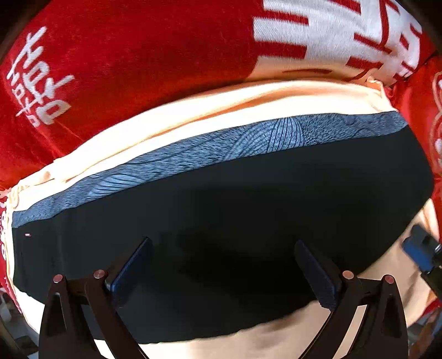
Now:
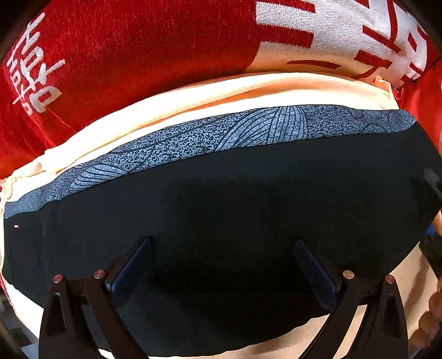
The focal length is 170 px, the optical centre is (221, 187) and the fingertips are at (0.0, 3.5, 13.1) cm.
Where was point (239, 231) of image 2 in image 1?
[241, 231]
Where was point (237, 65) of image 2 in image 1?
[237, 76]
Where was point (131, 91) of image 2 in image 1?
[140, 102]
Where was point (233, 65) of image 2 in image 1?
[234, 77]
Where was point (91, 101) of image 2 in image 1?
[100, 112]
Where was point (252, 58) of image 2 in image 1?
[251, 70]
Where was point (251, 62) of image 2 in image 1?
[250, 73]
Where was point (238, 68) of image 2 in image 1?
[238, 79]
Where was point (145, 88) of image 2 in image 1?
[153, 99]
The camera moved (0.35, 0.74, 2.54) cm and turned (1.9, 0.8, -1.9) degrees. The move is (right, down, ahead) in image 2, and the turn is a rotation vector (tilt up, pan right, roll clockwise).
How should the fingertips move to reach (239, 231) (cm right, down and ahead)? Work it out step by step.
In image 1: (241, 231)
Lens distortion: small
With the camera's turn undone = (241, 231) rotated by (-1.9, -0.8, 1.9) degrees = (237, 238)
Disparity in y = 238 - 231 = 7 px, too small to triangulate
Depth ≈ 12.1 cm
Right of the camera = (x - centre x) * depth / focal length = (239 - 221) * 12.1 / 170 = 1.3 cm
Down from the camera = (y - centre y) * depth / focal length = (231 - 187) * 12.1 / 170 = 3.1 cm
From the fingertips = (right, down, depth) - fingertips = (1.3, 3.1, 12.1) - (0.0, 3.5, 13.1) = (1.3, -0.4, -1.0) cm
Would the fingertips close on that exact spot? yes
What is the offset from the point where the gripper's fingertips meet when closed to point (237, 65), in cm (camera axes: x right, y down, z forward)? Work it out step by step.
In image 1: (237, 76)
Lens distortion: too large to triangulate
Depth ≈ 14.5 cm
Right of the camera ≈ 1.8 cm
Down from the camera ≈ -13.0 cm
From the fingertips = (right, down, depth) - fingertips = (1.8, -13.0, 14.5) - (0.0, 3.5, 13.1) = (1.8, -16.5, 1.4) cm
Would the fingertips close on that exact spot? no
